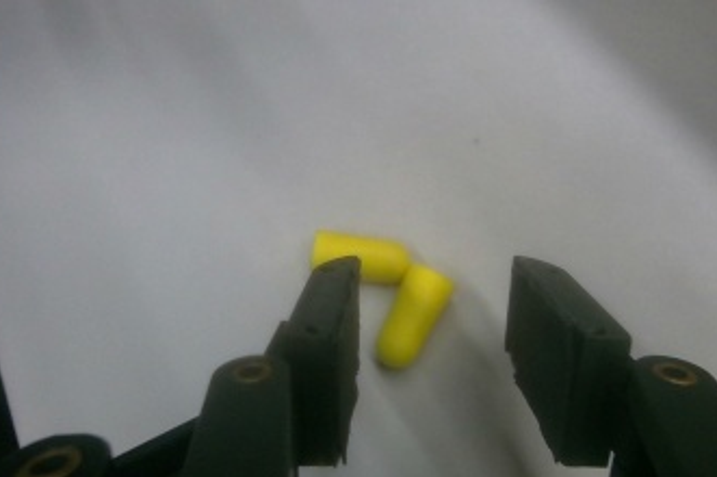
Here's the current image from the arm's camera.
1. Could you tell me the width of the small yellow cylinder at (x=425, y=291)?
11 millimeters.
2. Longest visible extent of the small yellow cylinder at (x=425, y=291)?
26 millimeters.
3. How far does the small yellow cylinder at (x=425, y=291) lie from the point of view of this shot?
116 millimeters.
